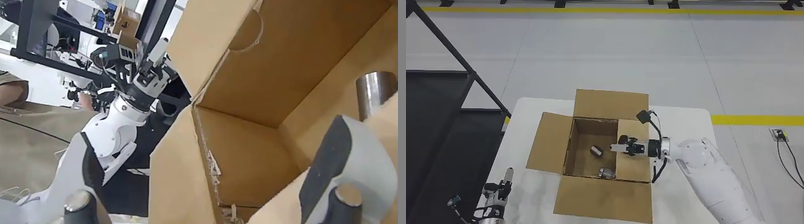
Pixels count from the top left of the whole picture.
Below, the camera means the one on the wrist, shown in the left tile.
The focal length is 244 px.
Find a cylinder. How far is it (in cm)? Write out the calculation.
Position in the image: (375, 87)
Endpoints: (358, 103), (392, 72)
Size in the image = √((392 - 358)² + (103 - 72)²) = 46 px
True size ≈ 4.4 cm
Depth = focal length × true size / size in the image = 244 × 4.4 / 46 = 23.3 cm
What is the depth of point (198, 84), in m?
0.299
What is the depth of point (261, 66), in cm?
29.1
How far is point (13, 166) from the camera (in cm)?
58.1
